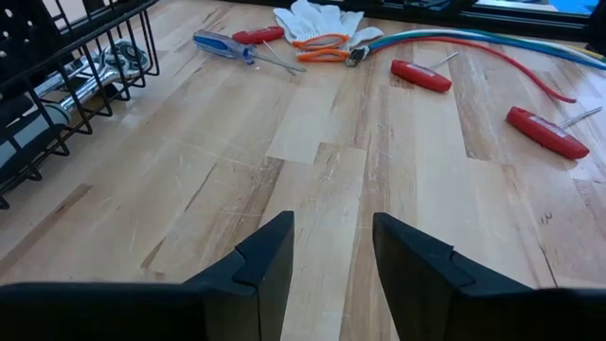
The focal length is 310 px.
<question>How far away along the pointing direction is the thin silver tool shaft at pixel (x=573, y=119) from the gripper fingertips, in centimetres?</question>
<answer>~24.3 cm.</answer>
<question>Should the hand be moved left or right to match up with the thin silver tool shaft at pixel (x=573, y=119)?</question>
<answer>Right.</answer>
